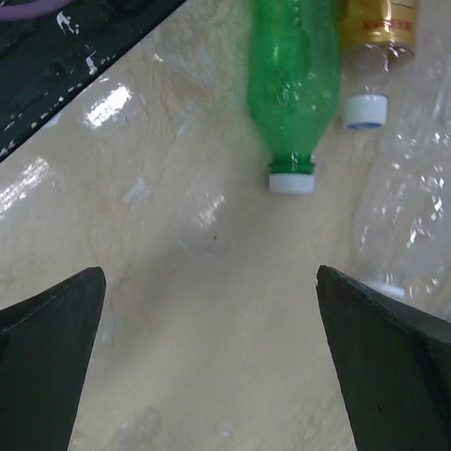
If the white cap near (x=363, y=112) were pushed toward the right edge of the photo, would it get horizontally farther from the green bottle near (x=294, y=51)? yes
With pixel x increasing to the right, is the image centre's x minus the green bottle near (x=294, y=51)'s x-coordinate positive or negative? negative
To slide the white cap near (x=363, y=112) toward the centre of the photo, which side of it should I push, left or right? right
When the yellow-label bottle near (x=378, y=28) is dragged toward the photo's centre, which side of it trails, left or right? right
